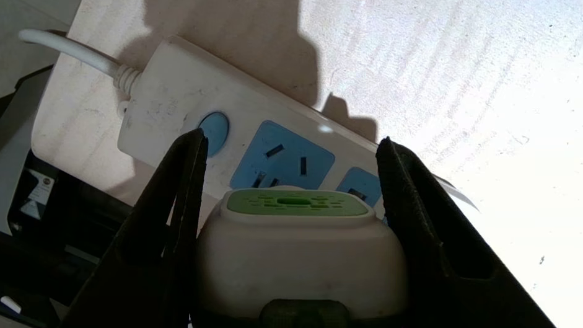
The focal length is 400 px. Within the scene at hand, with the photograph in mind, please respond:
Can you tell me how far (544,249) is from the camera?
224mm

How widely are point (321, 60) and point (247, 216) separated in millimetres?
125

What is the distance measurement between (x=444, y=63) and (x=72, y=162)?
0.619ft

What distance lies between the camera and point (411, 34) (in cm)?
18.8

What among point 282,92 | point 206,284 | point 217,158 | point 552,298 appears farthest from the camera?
point 552,298

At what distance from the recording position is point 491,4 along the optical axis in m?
0.186

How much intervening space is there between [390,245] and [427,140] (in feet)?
0.428

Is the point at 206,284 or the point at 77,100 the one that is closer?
the point at 206,284

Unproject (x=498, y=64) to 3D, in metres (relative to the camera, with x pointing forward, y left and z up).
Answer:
(0.194, -0.095, 0.046)

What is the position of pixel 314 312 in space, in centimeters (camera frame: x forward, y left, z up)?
(7.3, -0.4, -2.7)

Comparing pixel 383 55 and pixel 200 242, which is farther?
pixel 383 55

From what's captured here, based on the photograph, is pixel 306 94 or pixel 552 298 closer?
pixel 306 94

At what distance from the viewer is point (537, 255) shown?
0.738 ft

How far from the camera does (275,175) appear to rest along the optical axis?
0.173 meters

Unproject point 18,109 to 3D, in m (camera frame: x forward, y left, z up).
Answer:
(0.687, 0.494, 0.099)

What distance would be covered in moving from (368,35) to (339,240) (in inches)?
5.23

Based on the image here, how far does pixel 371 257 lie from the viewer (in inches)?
3.16

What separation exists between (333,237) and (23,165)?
82.3 cm

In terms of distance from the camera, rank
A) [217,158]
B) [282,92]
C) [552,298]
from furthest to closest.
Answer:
[552,298] → [282,92] → [217,158]

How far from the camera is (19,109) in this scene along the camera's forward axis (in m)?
0.686

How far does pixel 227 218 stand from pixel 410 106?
0.141 meters

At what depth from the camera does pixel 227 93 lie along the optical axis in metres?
0.164

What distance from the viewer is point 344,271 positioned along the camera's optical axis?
7.8 centimetres
